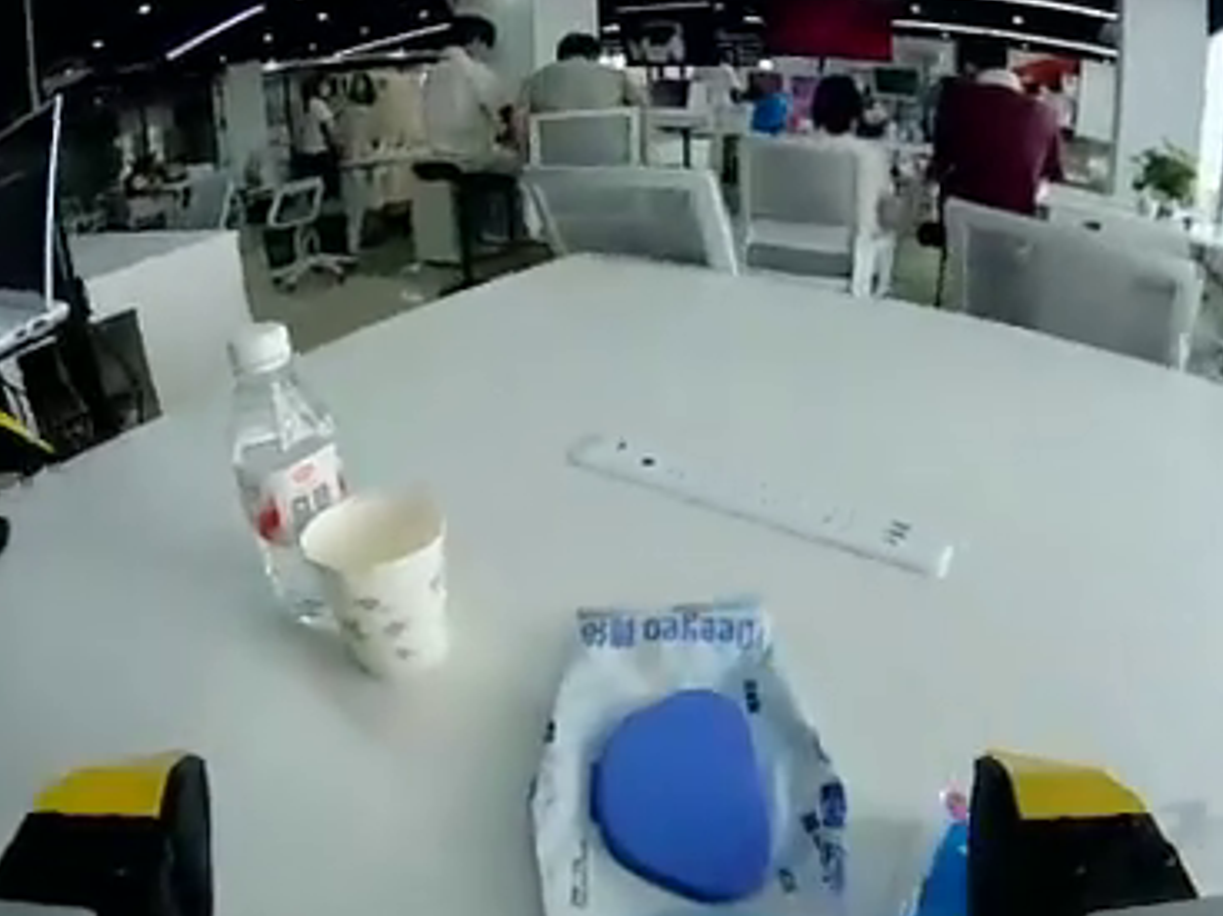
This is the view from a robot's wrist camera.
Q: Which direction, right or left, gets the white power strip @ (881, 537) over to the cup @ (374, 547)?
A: Left
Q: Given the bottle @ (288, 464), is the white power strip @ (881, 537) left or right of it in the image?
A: Right
